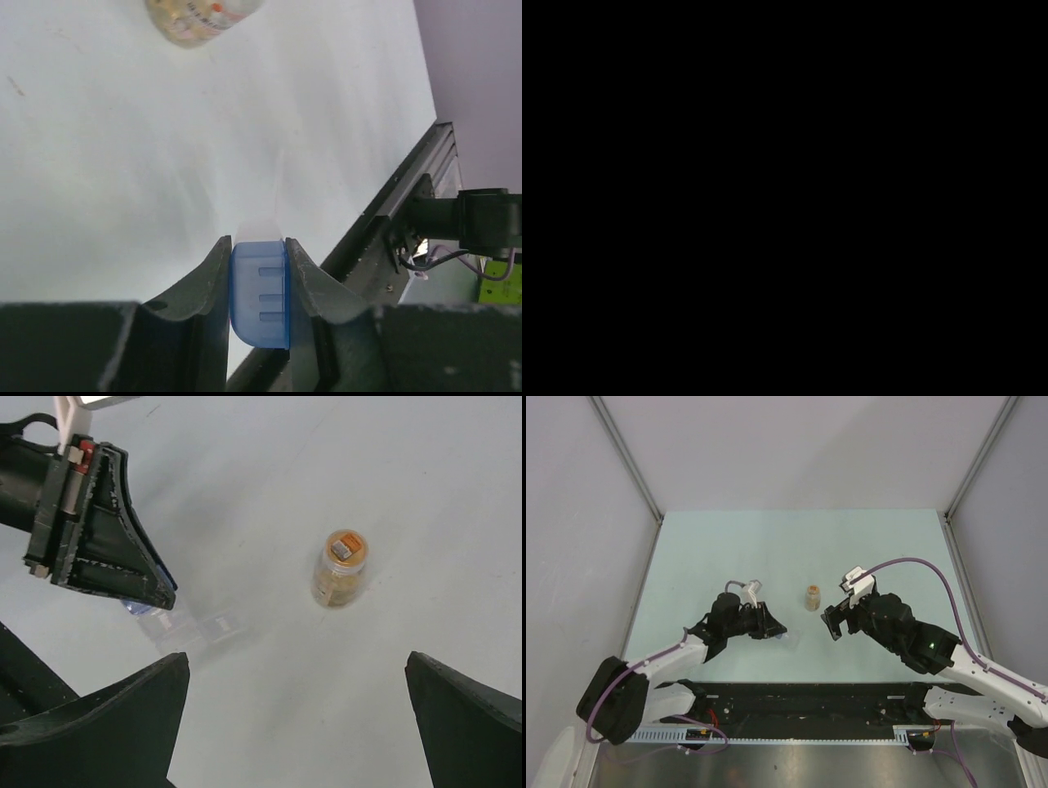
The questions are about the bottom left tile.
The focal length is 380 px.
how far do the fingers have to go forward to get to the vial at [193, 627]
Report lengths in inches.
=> ~6.6in
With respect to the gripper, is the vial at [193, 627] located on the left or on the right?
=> left
